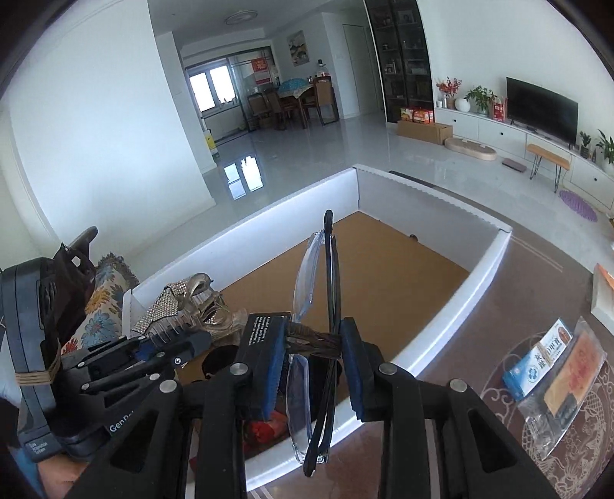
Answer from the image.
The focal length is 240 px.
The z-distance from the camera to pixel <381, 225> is 16.8 in.
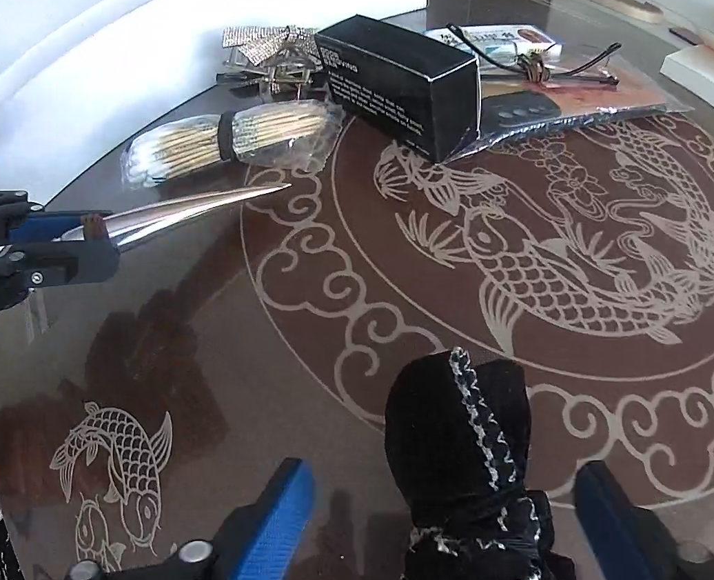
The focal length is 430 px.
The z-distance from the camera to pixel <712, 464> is 4.5 in.
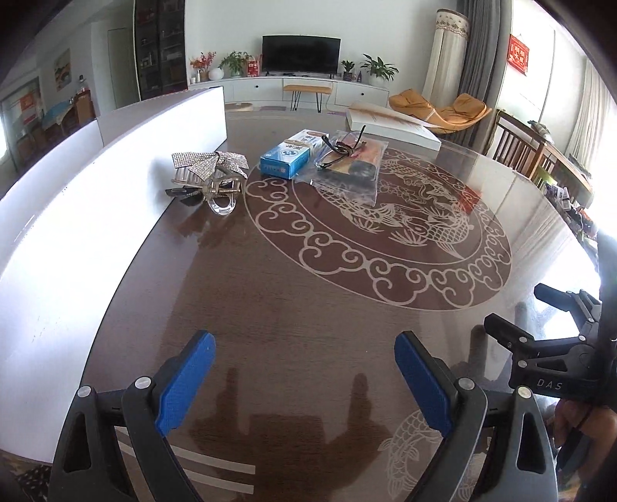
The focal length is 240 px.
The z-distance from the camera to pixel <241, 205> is 9.3 in.
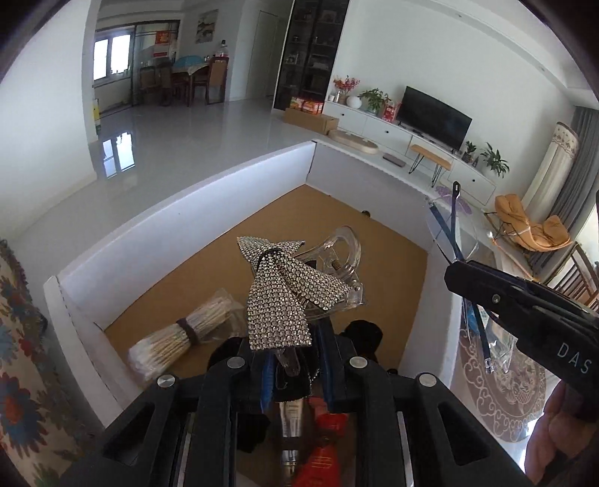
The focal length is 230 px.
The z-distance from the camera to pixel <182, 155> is 66.7 in.
